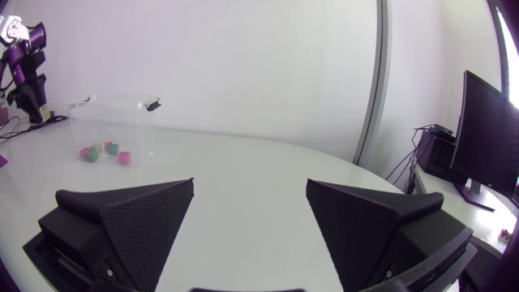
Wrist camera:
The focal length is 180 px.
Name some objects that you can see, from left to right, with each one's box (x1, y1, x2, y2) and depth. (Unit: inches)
- clear plastic bin: [68, 95, 160, 167]; 14.5 in
- teal cube: [107, 144, 119, 155]; 15.2 in
- pink cube: [118, 152, 131, 165]; 15.8 in

